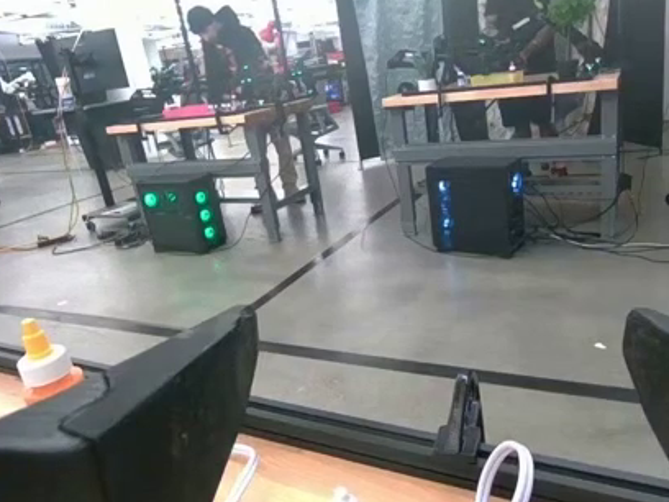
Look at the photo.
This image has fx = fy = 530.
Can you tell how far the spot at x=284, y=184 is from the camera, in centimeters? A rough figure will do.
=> 358 centimeters
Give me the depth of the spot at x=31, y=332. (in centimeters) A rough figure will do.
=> 37 centimeters
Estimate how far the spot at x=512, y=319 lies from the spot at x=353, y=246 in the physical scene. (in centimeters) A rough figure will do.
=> 120 centimeters
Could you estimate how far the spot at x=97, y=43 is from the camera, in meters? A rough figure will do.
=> 3.37 meters
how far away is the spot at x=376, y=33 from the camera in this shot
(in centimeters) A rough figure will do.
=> 360 centimeters
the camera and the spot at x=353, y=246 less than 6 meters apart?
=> Yes
